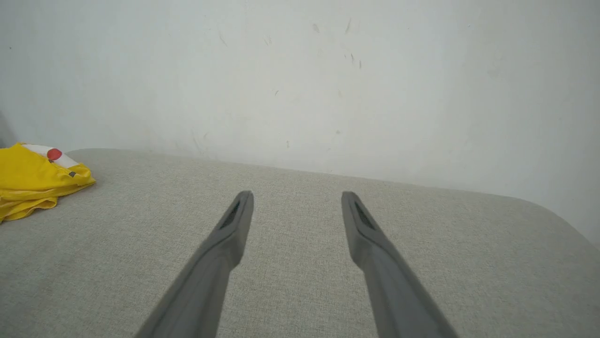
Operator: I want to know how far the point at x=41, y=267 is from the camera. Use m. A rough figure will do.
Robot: 0.24
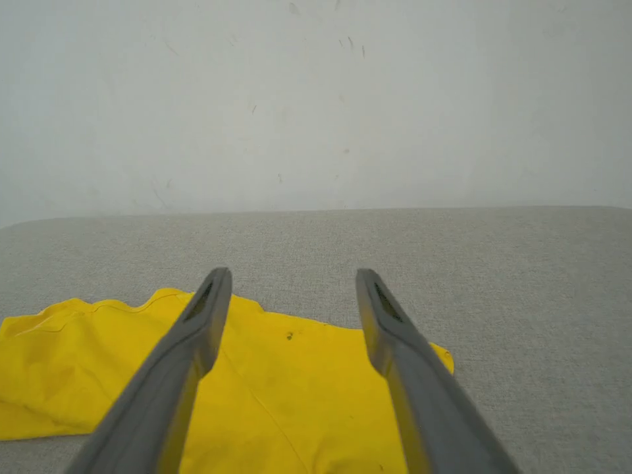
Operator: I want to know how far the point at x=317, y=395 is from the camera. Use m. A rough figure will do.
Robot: 0.22
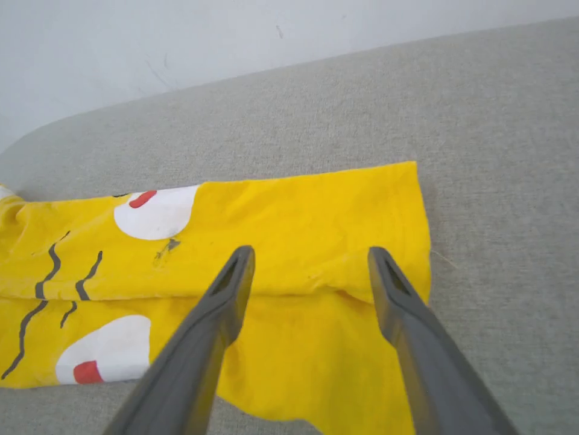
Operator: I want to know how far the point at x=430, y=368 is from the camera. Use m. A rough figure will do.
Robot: 0.06
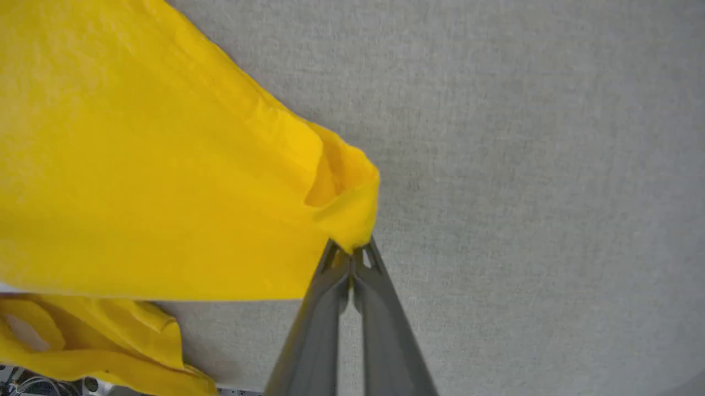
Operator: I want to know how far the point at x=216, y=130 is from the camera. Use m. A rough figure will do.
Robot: 0.15
